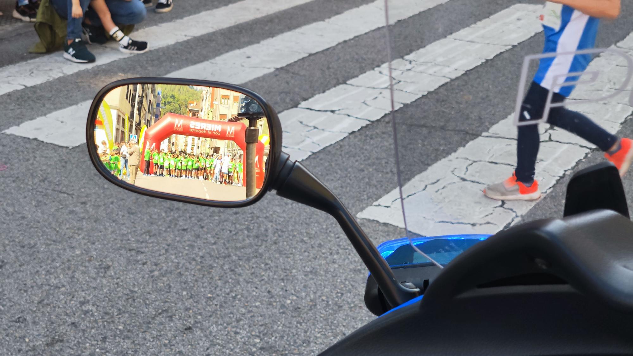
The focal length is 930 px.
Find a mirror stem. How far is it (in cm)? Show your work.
Location: (333, 206)
Endpoints: (280, 157), (409, 299)
Size in the image = sqrt((409 - 280)^2 + (299 - 157)^2) = 192 px
Physical size ≈ 15.7 cm
Depth = focal length * physical size / size in the image = 930 * 15.7 / 192 = 76.0 cm
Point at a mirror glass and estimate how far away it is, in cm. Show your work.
Location: (183, 140)
Endpoints: (95, 125), (267, 154)
Size in the image = sqrt((267 - 95)^2 + (154 - 125)^2) = 174 px
Physical size ≈ 14.6 cm
Depth = focal length * physical size / size in the image = 930 * 14.6 / 174 = 78.0 cm
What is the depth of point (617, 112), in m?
0.631
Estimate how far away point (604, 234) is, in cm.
55.6
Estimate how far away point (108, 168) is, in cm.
84.2
